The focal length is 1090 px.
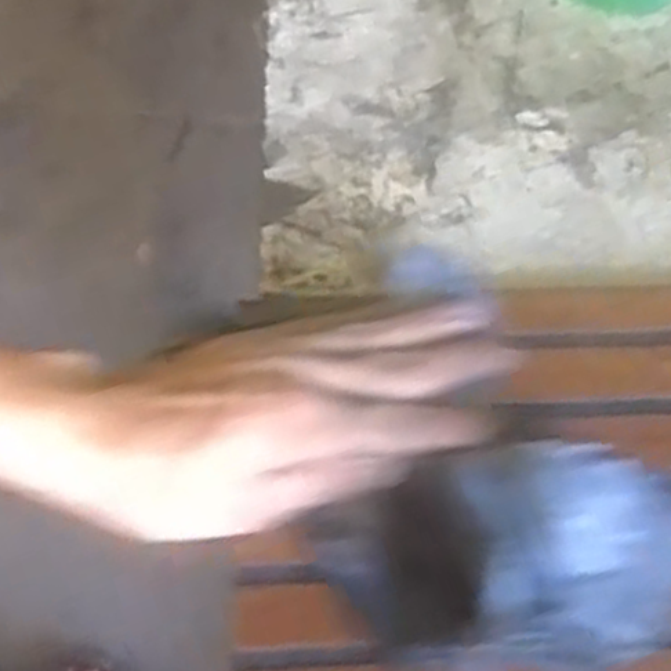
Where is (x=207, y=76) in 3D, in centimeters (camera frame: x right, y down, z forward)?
(-19.3, -39.3, 166.0)

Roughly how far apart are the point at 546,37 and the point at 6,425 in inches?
13.47

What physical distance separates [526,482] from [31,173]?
4.283 ft

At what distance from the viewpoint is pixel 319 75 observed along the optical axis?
1.831 feet

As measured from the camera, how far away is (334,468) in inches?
16.57

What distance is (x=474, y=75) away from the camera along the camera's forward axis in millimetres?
554

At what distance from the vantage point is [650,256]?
50.5 cm

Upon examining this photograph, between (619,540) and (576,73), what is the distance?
25.3 centimetres

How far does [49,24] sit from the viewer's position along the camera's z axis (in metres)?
1.726

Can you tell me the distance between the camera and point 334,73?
0.558 m

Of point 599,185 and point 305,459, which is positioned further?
point 599,185

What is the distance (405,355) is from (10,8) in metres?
1.498

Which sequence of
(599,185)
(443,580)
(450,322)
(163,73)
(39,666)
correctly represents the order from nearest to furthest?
(443,580) → (450,322) → (599,185) → (39,666) → (163,73)

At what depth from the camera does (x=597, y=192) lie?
0.525 meters

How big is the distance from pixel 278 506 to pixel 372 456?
4.0 cm

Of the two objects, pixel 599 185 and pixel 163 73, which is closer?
pixel 599 185

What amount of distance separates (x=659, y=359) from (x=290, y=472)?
0.173 meters

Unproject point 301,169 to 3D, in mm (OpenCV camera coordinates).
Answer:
(-16, -82, 535)

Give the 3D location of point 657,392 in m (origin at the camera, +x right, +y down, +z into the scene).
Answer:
(0.139, 0.025, 0.465)

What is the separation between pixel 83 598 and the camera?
4.158 ft

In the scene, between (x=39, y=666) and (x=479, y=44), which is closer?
(x=479, y=44)

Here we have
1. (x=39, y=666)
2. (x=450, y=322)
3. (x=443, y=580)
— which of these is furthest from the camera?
(x=39, y=666)

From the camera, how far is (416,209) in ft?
1.721
